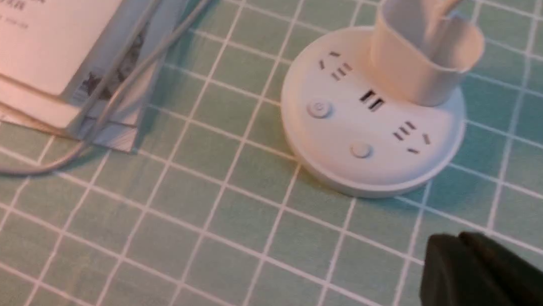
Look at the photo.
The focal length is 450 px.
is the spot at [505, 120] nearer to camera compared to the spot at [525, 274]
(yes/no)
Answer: no
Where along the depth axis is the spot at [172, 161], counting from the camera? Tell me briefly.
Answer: Approximately 35.9cm.
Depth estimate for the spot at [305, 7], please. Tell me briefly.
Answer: Somewhere near 39.5cm.
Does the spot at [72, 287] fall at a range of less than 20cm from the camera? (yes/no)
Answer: no
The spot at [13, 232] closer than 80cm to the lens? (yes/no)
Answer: yes
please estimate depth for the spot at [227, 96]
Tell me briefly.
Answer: Its depth is about 37.3cm.
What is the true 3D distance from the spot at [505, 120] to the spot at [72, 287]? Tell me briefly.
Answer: Straight line: 34.9cm.
